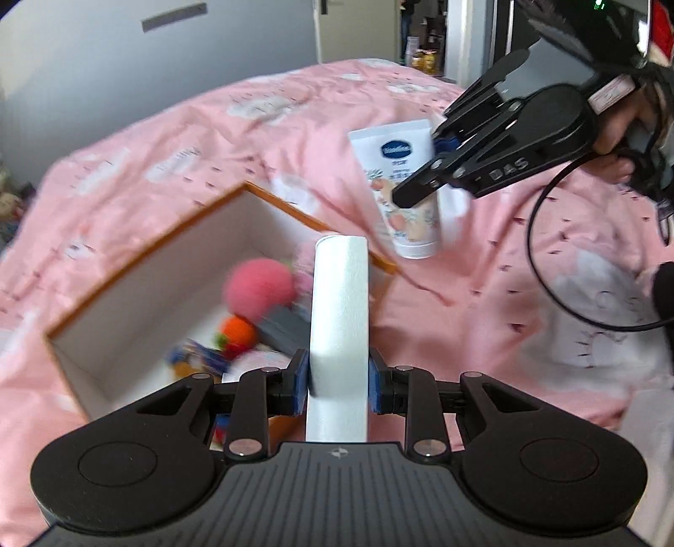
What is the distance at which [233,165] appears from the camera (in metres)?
0.525

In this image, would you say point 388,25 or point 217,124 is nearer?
point 217,124

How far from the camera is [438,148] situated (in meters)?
0.198

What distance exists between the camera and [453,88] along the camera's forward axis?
903 mm

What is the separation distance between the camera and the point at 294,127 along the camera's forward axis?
2.443ft

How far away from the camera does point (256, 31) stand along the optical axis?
155.2 cm

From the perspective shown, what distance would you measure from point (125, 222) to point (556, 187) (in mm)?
711

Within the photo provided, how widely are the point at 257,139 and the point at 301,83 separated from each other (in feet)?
1.684

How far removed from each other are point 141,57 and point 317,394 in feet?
7.170

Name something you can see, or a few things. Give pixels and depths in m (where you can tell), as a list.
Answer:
- tube [398, 223]
- orange storage box [139, 261]: 0.277 m
- long white box [338, 320]: 0.141 m

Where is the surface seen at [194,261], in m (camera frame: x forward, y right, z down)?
(0.356, -0.175, -0.025)

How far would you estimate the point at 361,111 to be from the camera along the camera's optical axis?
0.532 m

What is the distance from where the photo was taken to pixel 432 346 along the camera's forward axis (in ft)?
1.128

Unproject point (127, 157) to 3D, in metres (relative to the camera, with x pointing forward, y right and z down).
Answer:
(0.657, -0.566, -0.334)

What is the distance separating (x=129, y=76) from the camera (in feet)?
4.276

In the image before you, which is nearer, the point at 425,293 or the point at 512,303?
the point at 512,303

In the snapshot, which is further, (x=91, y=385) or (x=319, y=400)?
(x=91, y=385)

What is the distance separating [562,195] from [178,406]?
1.495 feet
